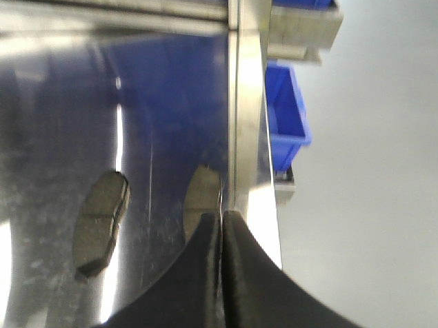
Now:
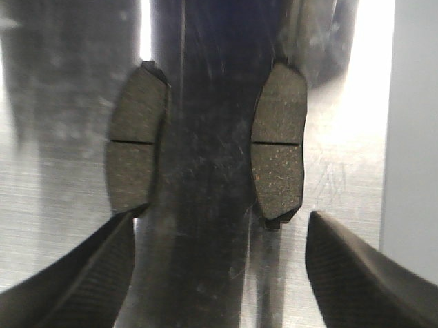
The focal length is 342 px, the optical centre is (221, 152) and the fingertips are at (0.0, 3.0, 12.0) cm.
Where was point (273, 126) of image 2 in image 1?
[198, 200]
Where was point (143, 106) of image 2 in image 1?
[109, 192]
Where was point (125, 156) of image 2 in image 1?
[90, 224]
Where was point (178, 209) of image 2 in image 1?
[126, 266]
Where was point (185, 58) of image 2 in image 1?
[141, 169]
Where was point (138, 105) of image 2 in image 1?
[105, 192]
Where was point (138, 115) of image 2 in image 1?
[104, 198]
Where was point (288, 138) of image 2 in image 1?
[208, 206]
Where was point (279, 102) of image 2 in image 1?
[201, 186]
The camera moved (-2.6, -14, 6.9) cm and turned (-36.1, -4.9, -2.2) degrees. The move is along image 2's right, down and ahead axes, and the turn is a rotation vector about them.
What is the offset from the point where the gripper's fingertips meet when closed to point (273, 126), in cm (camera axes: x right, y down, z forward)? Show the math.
Same point in image 1: (198, 200)
Lens distortion: small
Without the rotation = (198, 200) rotated by (36.1, 4.9, 2.2) degrees = (230, -31)
Parallax in y = -31 - 126 = -157 px
Pixels from centre = -31 - 152 = -183 px
Depth = (focal length * move down - pixels from centre * move ahead) / parallax = (342 * (-14) - (-183) * 6.9) / (-157) = (-4788 - (-1262.7)) / (-157) = -3525.3 / (-157) = 22.5 cm
Right of the camera = (x - centre x) * depth / focal length = (273 - 221) * 22.5 / 342 = 3.4 cm
Down from the camera = (y - centre y) * depth / focal length = (126 - 152) * 22.5 / 342 = -1.7 cm
From the fingertips = (right, down, depth) - fingertips = (3.4, -1.7, 22.5) - (0.0, 3.0, 12.0) = (3.4, -4.7, 10.5) cm
Between the fingers? no
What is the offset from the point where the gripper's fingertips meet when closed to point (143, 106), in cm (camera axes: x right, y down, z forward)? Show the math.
Same point in image 1: (109, 192)
Lens distortion: small
Without the rotation = (109, 192) rotated by (36.1, 4.9, 2.2) degrees = (131, -44)
Parallax in y = -44 - 106 = -150 px
Pixels from centre = -44 - 152 = -196 px
Depth = (focal length * move down - pixels from centre * move ahead) / parallax = (342 * (-14) - (-196) * 6.9) / (-150) = (-4788 - (-1352.4)) / (-150) = -3435.6 / (-150) = 22.9 cm
Right of the camera = (x - centre x) * depth / focal length = (143 - 221) * 22.9 / 342 = -5.2 cm
Down from the camera = (y - centre y) * depth / focal length = (106 - 152) * 22.9 / 342 = -3.1 cm
From the fingertips = (right, down, depth) - fingertips = (-5.2, -3.1, 22.9) - (0.0, 3.0, 12.0) = (-5.2, -6.1, 10.9) cm
Between the fingers? no
